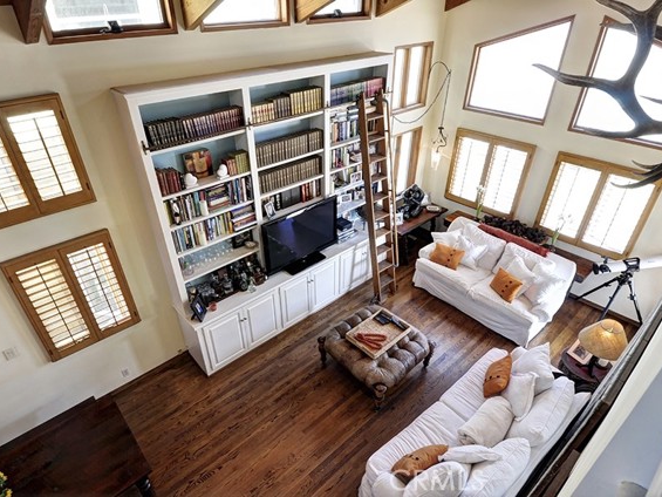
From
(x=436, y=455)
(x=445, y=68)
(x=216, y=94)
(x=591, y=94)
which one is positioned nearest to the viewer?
(x=436, y=455)

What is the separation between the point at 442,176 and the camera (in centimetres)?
686

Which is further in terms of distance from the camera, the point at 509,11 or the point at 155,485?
the point at 509,11

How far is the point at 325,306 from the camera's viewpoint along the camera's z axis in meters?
5.64

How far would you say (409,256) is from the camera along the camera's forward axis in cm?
679

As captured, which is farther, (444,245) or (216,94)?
(444,245)

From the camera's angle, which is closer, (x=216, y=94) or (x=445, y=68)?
(x=216, y=94)

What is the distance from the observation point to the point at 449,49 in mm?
6031

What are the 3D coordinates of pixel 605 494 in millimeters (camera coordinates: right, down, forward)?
(256, 230, 392)

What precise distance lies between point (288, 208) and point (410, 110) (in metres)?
2.63

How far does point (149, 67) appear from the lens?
3.44m

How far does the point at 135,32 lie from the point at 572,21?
477cm

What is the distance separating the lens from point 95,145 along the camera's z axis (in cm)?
336

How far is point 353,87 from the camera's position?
492cm

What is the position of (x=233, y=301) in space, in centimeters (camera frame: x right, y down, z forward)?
(-110, 60, 452)

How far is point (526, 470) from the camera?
9.99ft

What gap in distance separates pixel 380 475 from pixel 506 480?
88 cm

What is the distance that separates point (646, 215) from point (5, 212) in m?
6.50

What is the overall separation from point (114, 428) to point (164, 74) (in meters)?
3.12

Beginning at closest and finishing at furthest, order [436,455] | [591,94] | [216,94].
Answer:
[436,455]
[216,94]
[591,94]

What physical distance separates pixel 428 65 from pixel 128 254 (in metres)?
4.87

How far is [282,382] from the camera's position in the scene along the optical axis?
4591mm

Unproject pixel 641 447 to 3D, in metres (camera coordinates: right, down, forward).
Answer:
(0.26, 0.17, 0.35)
